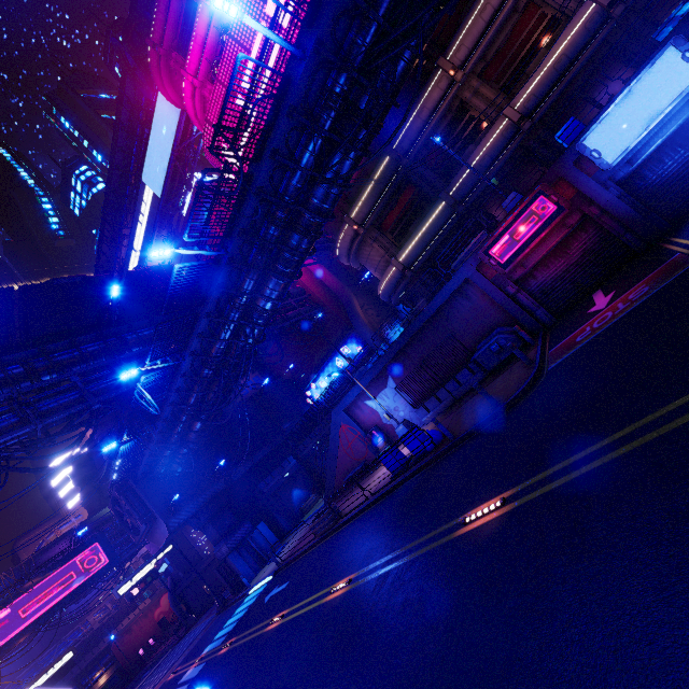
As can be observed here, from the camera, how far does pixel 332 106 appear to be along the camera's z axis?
12.0 metres

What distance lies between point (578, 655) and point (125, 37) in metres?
45.9

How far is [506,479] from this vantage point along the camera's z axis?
25.9 ft

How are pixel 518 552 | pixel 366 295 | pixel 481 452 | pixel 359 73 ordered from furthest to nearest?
pixel 366 295
pixel 359 73
pixel 481 452
pixel 518 552

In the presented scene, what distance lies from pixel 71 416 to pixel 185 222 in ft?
112

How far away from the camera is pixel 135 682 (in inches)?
1655

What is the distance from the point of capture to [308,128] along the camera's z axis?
12.7 m

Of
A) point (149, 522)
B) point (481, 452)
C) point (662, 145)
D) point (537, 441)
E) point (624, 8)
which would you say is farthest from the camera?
point (149, 522)

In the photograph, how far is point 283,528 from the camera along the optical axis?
31859 mm

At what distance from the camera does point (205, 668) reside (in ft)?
57.2

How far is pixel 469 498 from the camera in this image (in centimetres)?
861

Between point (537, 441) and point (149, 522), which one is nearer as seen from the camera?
point (537, 441)

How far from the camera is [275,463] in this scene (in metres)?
37.9

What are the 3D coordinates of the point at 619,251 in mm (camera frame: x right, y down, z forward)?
(11465, -3882, 14359)

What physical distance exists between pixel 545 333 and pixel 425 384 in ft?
21.7

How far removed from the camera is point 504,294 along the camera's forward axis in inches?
639

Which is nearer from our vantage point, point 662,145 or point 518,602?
point 518,602

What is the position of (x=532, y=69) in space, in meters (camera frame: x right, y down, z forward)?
(9.76, -14.28, 17.89)

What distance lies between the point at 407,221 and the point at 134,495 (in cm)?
2964

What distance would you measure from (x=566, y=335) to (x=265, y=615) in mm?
17928

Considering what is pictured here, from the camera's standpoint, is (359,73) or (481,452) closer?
(481,452)

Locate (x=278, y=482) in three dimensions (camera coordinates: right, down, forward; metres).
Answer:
(-6.58, 13.74, 34.22)

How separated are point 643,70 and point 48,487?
291ft
